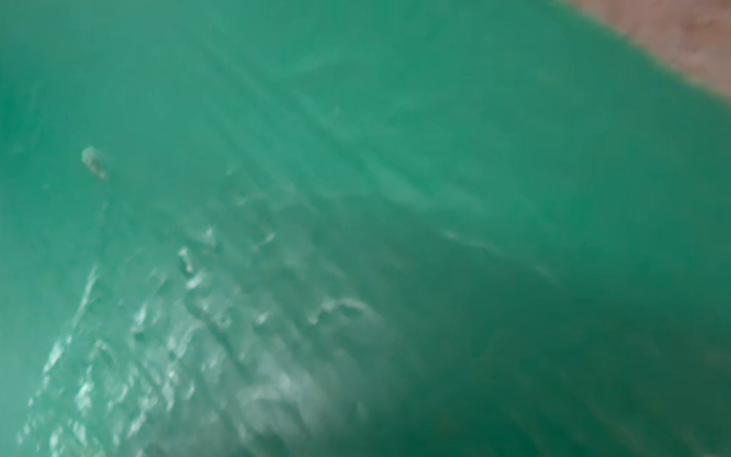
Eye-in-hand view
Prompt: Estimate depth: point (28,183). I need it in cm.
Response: 9.9

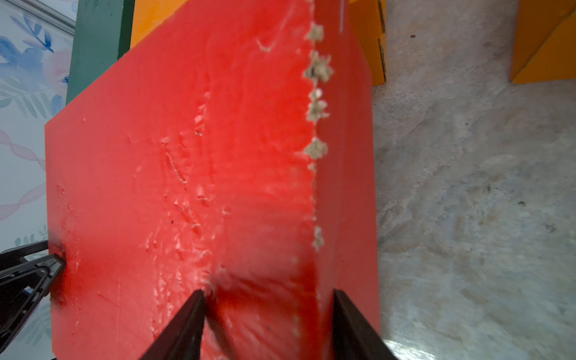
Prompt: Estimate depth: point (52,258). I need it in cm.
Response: 19.2

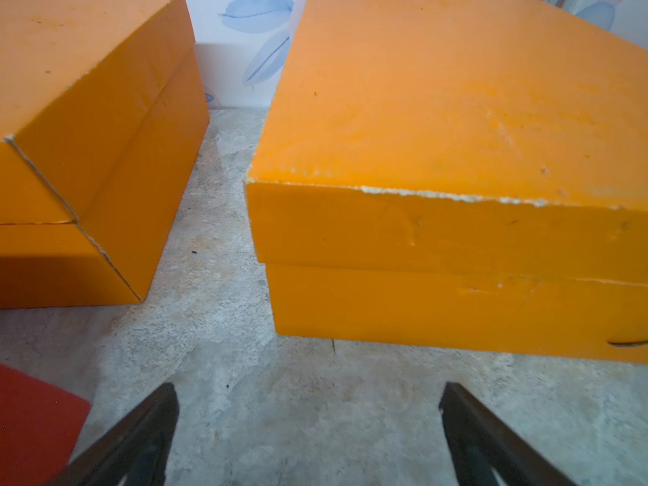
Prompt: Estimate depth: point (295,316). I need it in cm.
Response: 15.4

